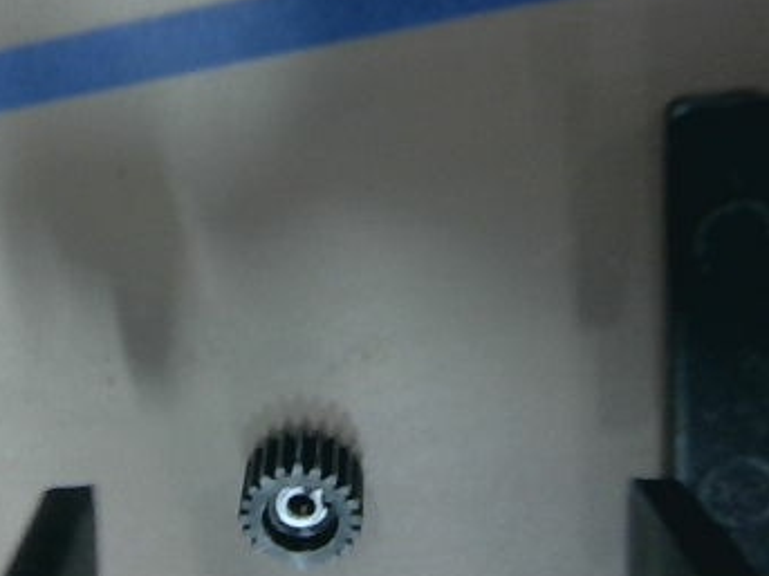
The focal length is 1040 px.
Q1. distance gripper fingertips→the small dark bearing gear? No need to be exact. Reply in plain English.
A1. The distance from the fingertips to the small dark bearing gear is 1 inch.

